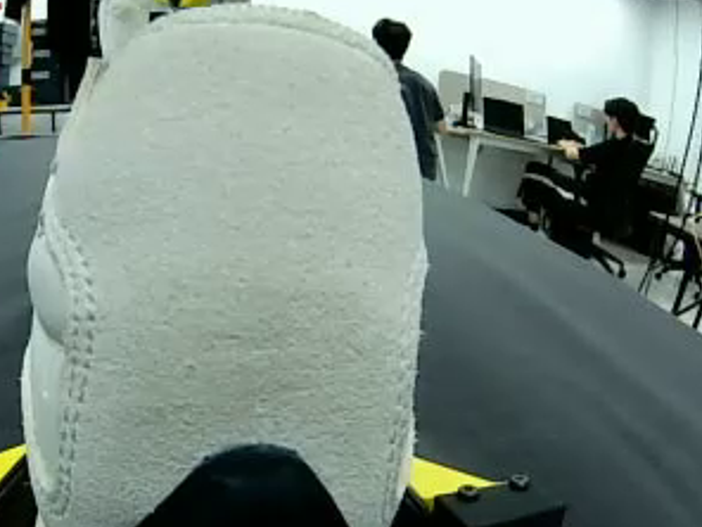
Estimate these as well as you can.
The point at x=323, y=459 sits 67 mm from the camera.
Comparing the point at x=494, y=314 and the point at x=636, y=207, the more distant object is the point at x=636, y=207.
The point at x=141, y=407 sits 60 mm from the camera.
